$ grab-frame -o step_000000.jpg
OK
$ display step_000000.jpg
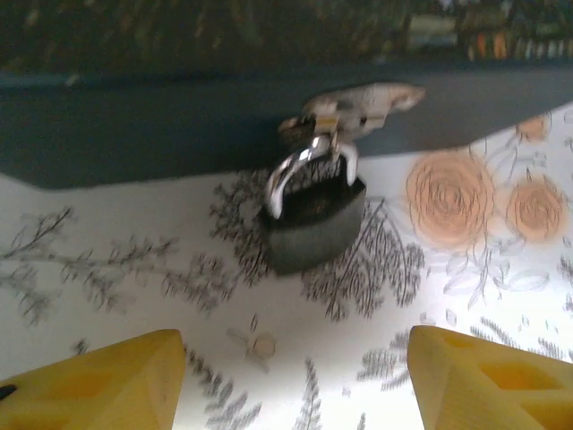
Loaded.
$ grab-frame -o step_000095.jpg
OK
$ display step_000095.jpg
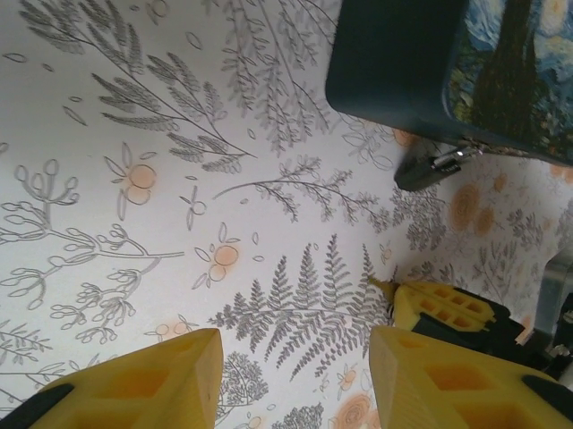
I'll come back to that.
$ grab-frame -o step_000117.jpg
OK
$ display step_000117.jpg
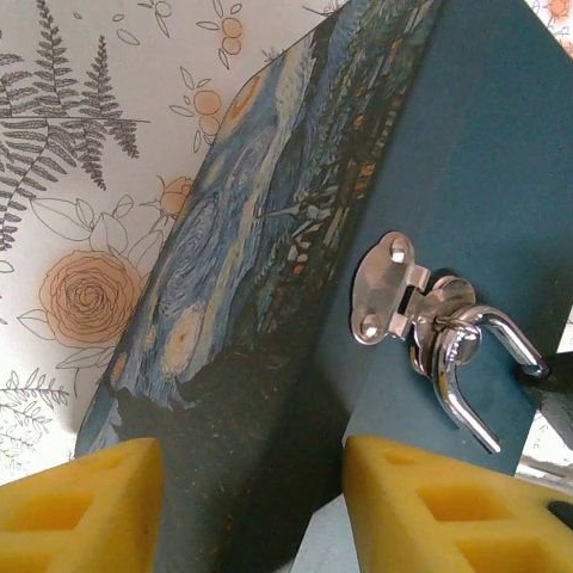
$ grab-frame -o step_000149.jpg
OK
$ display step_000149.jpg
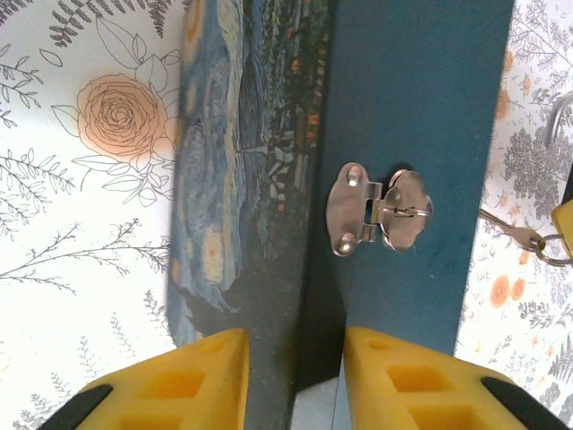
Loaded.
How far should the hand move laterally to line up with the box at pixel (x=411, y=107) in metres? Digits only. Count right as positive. +0.033
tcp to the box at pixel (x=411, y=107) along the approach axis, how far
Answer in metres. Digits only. 0.034
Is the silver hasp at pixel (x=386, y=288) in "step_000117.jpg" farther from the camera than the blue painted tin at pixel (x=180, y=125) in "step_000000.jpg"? Yep
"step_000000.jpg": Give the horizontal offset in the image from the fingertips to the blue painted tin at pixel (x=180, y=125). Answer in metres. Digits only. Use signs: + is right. -0.021
